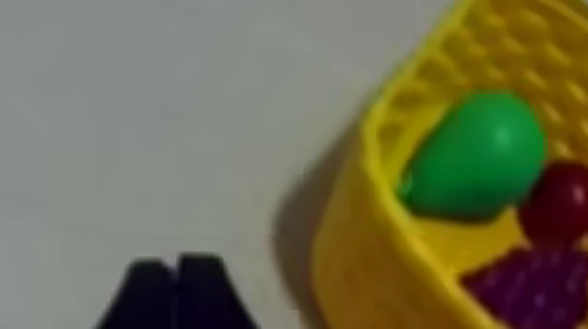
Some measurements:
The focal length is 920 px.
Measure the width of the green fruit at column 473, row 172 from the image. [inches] 3.1in
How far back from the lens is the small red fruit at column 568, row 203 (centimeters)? 47.0cm
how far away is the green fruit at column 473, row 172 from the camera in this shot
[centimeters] 45.7cm
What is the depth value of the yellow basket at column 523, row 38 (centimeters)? 48.4cm
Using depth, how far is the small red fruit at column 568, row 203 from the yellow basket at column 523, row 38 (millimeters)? 94mm
